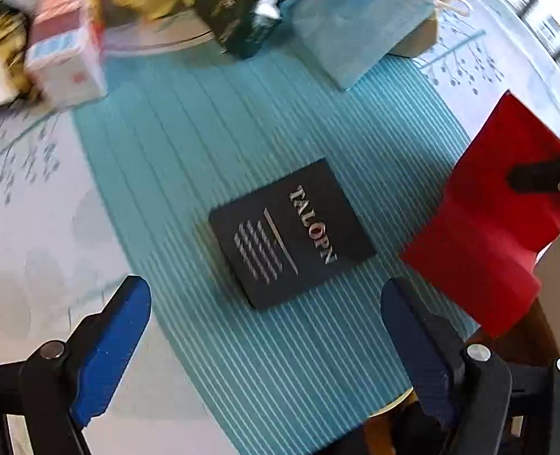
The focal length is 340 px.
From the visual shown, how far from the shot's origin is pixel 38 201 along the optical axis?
18.0 cm

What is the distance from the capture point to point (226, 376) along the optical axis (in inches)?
6.74

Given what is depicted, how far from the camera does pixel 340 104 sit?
8.04 inches

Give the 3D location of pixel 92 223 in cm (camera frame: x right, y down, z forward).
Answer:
(-11.0, 0.0, 18.1)

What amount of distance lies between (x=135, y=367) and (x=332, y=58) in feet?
0.723

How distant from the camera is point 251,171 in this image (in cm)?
19.3

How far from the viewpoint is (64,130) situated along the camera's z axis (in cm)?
19.0

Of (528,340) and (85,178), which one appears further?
(528,340)

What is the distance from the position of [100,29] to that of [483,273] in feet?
0.955

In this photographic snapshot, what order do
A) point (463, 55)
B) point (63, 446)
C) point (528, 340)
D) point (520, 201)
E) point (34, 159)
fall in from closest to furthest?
1. point (63, 446)
2. point (520, 201)
3. point (34, 159)
4. point (463, 55)
5. point (528, 340)

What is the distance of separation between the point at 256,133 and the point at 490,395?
0.178 m

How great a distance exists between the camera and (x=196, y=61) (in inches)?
8.05

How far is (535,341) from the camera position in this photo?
0.815 metres

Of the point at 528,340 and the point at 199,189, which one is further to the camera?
the point at 528,340

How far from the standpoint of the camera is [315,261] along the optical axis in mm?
176

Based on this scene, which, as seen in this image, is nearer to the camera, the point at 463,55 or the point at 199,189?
the point at 199,189

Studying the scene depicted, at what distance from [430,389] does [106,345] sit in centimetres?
8.4

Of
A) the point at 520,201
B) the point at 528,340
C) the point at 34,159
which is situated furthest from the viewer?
the point at 528,340

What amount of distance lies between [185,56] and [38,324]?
201 mm

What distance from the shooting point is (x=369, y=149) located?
200mm

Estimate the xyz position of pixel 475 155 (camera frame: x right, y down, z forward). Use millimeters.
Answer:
(112, -38, 168)

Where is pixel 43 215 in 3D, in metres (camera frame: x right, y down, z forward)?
(-0.148, -0.004, 0.179)

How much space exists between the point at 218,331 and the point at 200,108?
13.2 cm
